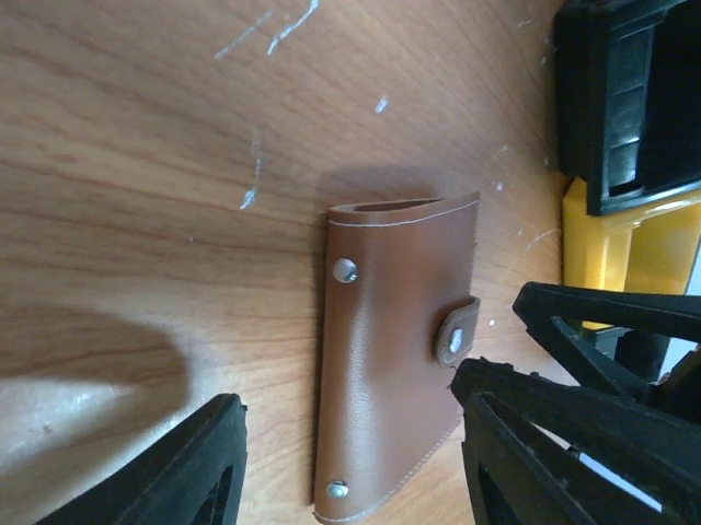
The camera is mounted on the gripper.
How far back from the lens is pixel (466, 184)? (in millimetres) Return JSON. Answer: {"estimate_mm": 181}
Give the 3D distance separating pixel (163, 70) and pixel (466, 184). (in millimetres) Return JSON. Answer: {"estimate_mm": 133}
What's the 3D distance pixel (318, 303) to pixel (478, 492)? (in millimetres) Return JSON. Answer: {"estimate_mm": 63}
